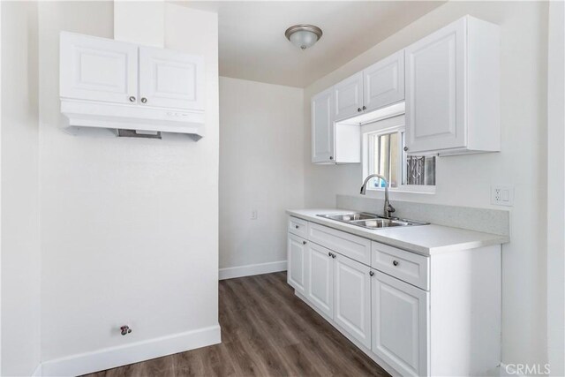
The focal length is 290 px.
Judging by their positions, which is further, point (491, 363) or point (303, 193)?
point (303, 193)

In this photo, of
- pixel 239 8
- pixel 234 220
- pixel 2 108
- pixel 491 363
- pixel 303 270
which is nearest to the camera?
pixel 2 108

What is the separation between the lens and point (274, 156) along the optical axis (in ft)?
12.4

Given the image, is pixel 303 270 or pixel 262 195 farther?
pixel 262 195

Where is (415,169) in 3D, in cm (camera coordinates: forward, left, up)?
(240, -109, 15)

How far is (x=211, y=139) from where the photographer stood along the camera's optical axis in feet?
7.08

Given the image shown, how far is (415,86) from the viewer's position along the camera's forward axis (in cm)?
188

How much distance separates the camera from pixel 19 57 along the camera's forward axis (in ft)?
5.06

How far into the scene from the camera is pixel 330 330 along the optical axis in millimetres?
2312

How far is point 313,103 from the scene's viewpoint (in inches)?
122

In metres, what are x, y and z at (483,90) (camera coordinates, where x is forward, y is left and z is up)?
(1.65, -1.13, 0.55)

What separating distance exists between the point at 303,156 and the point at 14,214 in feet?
9.92

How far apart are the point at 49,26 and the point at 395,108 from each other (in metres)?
2.34

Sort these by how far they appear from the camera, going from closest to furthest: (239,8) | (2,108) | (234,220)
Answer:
(2,108) → (239,8) → (234,220)

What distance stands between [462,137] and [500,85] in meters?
0.42

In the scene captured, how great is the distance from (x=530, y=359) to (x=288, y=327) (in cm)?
153

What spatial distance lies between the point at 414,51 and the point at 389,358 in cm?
189

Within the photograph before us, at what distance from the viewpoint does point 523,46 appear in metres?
1.59

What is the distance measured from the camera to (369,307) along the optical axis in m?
1.86

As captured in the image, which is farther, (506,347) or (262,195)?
(262,195)

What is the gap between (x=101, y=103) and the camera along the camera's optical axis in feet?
5.32

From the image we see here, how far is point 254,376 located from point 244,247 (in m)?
1.89

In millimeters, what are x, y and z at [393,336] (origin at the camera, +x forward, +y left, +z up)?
(1670, -634, -849)
